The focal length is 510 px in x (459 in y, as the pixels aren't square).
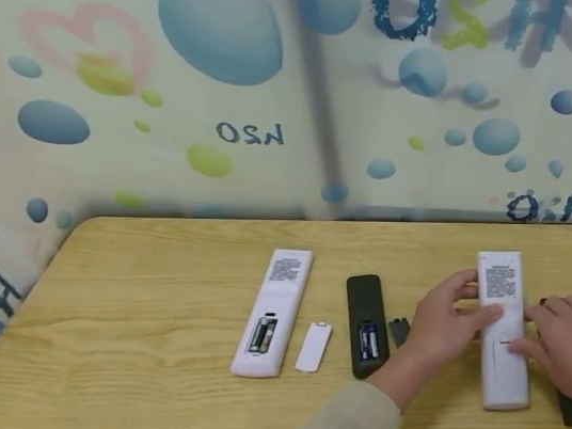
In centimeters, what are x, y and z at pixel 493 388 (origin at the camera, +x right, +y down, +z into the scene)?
(20.4, 20.0, 48.5)

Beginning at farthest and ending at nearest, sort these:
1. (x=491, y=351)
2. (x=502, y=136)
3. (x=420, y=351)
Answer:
1. (x=502, y=136)
2. (x=491, y=351)
3. (x=420, y=351)

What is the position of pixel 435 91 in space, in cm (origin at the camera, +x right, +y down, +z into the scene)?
(16.4, -15.7, 55.8)

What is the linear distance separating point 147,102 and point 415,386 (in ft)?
1.498

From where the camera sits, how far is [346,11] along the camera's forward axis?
50.7 cm

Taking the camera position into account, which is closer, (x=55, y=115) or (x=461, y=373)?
(x=461, y=373)

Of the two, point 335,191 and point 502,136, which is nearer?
point 502,136

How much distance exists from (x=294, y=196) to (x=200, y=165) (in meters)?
0.121

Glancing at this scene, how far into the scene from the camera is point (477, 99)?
1.807 ft

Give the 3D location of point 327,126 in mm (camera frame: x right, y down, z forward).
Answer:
(48, -116, 617)

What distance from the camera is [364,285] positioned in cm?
62.7

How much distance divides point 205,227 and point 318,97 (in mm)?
274

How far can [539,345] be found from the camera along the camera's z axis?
456mm

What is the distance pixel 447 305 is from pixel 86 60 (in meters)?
0.471

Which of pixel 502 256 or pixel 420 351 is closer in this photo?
pixel 420 351

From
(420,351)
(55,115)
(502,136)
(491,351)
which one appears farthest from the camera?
(55,115)

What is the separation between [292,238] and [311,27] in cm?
30.8

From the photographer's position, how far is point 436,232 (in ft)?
2.235

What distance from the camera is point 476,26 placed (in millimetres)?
486

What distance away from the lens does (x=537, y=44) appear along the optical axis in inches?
19.01

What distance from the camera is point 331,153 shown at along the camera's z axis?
0.644 m

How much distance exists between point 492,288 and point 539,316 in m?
0.065

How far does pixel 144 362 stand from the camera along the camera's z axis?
61.4cm
